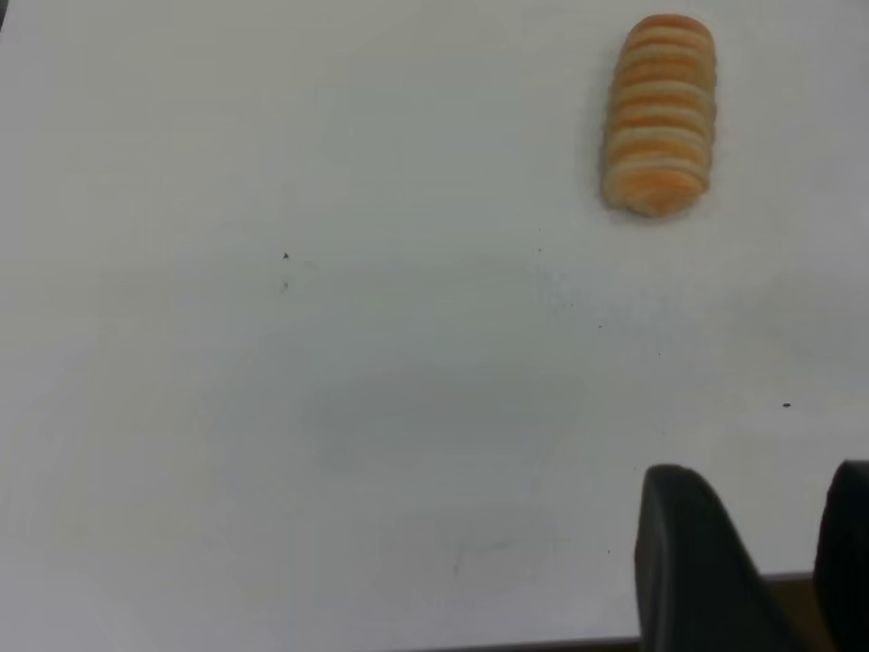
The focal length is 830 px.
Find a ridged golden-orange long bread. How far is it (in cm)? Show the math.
Pixel: (660, 113)
Endpoints: (606, 110), (715, 121)
Apparent span = √((715 − 606)² + (121 − 110)²) = 110 px
Physical span ≈ 6.4 cm
Depth = focal length × physical span / apparent span = 830 × 6.4 / 110 = 48.3 cm
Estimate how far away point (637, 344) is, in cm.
47.3
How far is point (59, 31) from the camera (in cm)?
59.5
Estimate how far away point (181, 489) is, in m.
0.44
